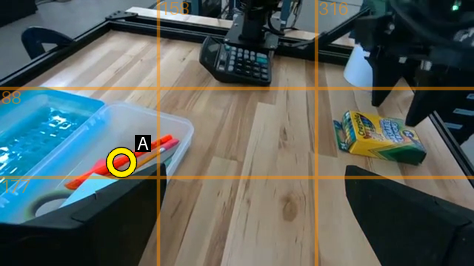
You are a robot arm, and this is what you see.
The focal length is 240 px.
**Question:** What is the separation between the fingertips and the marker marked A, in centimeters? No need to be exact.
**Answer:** Looks like 24 cm.

